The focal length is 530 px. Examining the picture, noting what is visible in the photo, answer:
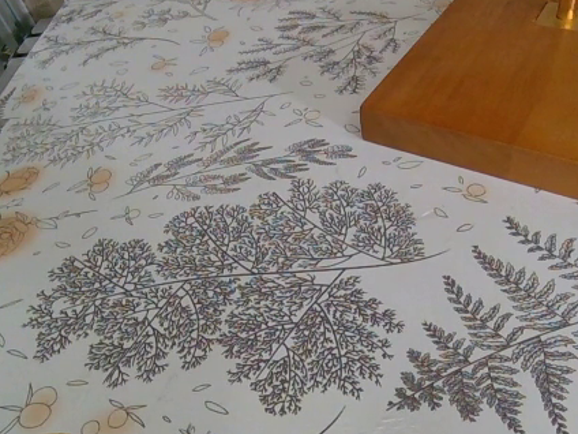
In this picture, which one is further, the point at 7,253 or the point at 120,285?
the point at 7,253

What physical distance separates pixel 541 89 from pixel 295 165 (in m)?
0.113

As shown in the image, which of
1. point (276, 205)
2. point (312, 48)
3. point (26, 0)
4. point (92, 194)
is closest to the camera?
point (276, 205)

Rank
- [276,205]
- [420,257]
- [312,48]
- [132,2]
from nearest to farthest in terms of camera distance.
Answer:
[420,257], [276,205], [312,48], [132,2]

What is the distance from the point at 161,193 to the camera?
0.252 m

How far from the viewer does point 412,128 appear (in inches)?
9.02

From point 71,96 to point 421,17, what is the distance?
0.698ft

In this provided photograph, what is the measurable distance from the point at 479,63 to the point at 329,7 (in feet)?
0.448

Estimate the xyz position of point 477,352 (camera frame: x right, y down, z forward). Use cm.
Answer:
(6.1, 4.4, 16.5)

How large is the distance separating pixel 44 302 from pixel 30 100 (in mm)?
166

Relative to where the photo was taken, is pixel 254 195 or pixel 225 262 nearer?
pixel 225 262

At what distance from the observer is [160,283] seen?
0.700 feet

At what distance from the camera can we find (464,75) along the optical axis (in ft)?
0.795

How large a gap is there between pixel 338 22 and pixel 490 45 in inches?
4.29

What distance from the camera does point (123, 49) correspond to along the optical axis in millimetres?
359

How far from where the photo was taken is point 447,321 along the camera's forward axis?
0.175 metres

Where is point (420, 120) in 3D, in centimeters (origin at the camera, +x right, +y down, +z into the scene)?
(5.6, -4.1, 22.6)

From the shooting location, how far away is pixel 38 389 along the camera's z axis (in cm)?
19.0

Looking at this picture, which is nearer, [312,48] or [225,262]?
[225,262]

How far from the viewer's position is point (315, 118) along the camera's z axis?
270 mm

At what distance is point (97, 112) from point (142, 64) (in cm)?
4.9

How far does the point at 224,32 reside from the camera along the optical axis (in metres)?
0.352

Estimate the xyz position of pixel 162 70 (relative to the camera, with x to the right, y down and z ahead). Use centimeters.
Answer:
(-7.4, -8.7, 33.2)
